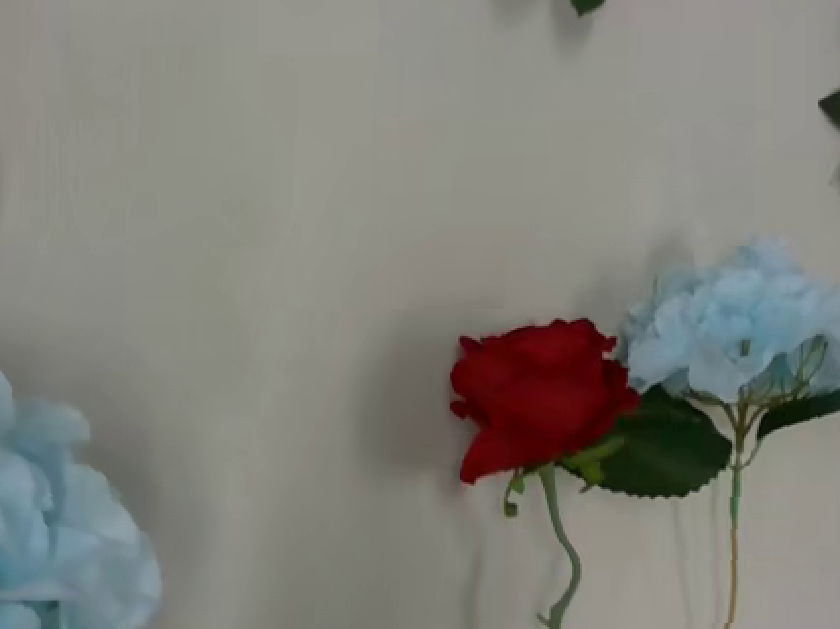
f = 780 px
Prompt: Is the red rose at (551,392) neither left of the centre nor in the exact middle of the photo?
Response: yes

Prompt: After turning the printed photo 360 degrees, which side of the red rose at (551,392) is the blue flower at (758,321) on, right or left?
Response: right

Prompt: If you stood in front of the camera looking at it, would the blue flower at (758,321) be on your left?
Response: yes

